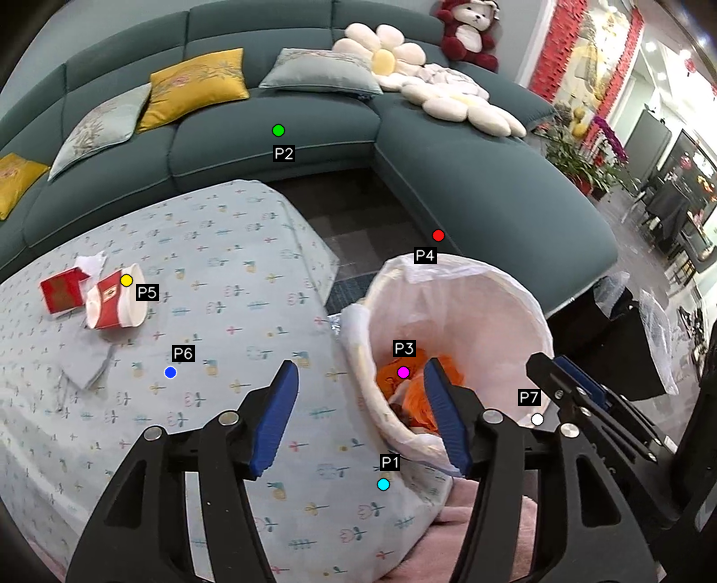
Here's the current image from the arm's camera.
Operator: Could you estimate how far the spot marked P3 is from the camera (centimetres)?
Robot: Maybe 44.8 cm.
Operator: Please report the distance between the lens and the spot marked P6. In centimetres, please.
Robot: Around 23.3 cm.
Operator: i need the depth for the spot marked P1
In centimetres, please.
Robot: That's 20.6 cm.
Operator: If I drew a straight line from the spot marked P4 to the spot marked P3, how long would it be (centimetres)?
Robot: 38.3 cm
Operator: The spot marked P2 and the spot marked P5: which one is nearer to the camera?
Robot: The spot marked P5.
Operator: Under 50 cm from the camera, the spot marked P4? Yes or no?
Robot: No
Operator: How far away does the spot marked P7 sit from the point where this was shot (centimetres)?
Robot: Looks like 23.1 cm.
